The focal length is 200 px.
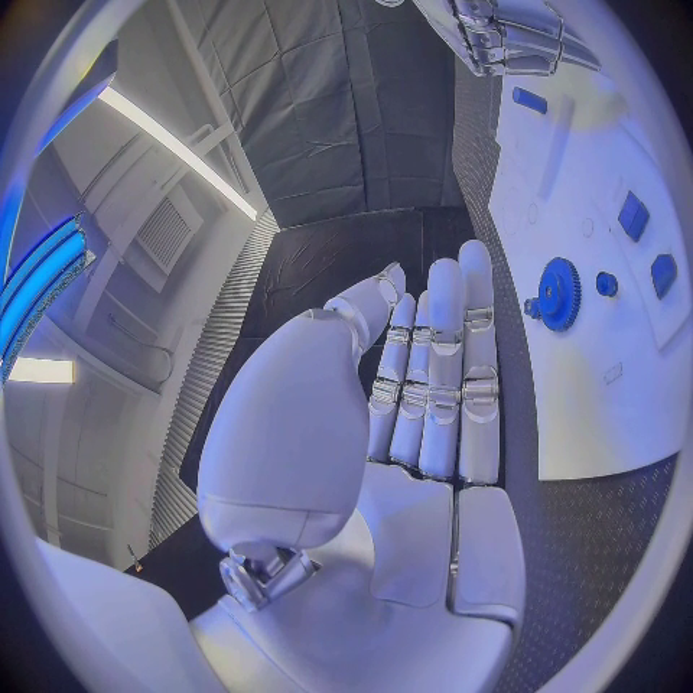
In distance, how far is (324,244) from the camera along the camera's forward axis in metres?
1.159

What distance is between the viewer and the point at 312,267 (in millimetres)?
1109

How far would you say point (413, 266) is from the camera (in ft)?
3.063

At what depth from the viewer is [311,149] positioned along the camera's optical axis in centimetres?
92.3

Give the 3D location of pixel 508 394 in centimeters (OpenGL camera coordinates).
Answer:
(25.4, -6.0, -25.1)

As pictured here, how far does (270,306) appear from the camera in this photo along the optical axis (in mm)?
1098

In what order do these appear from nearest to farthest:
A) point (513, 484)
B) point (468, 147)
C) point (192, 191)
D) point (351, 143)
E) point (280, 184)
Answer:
point (513, 484), point (468, 147), point (351, 143), point (280, 184), point (192, 191)

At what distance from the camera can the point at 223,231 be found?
1723 mm

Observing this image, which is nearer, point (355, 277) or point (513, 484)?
point (513, 484)

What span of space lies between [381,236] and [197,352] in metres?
1.418

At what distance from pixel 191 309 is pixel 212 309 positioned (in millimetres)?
326

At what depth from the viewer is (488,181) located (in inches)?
11.08

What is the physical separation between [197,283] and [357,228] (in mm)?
1518

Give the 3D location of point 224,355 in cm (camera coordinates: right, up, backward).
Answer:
(-78.4, -3.8, -108.4)

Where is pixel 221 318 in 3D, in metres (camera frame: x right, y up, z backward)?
(-0.921, 0.172, -1.231)

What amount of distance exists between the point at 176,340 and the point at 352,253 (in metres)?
1.552

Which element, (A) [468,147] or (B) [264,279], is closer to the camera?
(A) [468,147]

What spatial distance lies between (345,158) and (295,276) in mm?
648

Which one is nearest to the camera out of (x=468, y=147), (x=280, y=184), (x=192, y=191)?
(x=468, y=147)

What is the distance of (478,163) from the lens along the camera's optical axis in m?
0.317

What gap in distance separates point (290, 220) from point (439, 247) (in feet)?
3.420

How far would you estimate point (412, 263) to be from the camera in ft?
3.087
